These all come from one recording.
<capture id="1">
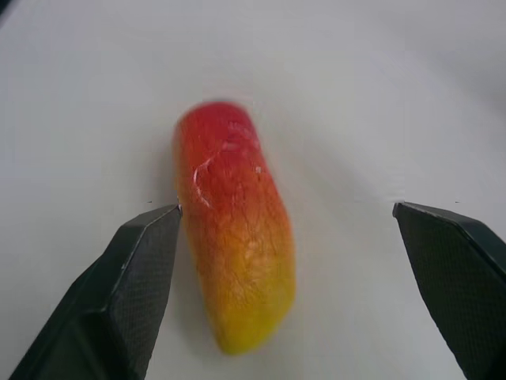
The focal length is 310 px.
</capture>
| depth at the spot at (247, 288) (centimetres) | 12.6 |
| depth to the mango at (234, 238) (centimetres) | 13.0 |
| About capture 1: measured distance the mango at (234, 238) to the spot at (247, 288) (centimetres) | 2.1 |
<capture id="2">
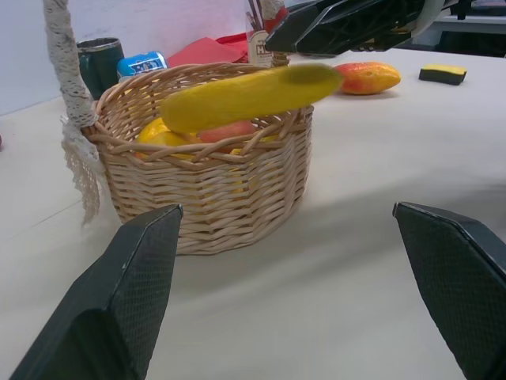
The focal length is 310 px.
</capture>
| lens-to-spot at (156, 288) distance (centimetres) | 7.5 |
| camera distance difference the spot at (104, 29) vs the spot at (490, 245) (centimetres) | 56.0 |
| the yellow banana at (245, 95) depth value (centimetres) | 21.5 |
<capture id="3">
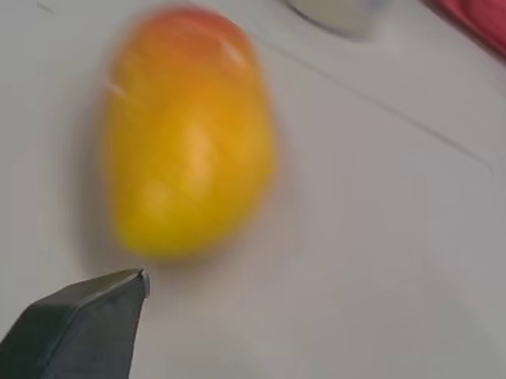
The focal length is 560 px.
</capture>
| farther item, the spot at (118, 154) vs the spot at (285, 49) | spot at (285, 49) |
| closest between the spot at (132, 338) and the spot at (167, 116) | spot at (132, 338) |
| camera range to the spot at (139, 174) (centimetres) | 16.2 |
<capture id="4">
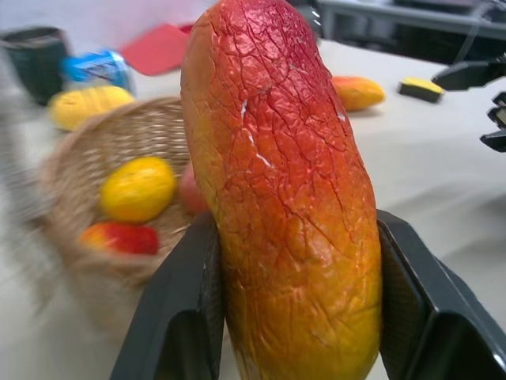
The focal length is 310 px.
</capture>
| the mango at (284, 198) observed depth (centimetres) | 6.6 |
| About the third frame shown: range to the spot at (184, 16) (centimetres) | 21.0 |
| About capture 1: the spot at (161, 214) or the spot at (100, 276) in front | spot at (100, 276) |
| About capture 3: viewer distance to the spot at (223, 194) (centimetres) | 16.7 |
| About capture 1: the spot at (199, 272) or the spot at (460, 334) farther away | spot at (199, 272) |
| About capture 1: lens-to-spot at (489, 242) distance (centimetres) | 6.7 |
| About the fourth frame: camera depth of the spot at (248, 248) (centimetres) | 6.7 |
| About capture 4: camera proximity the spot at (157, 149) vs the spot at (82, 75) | spot at (157, 149) |
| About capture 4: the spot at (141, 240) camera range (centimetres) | 22.8 |
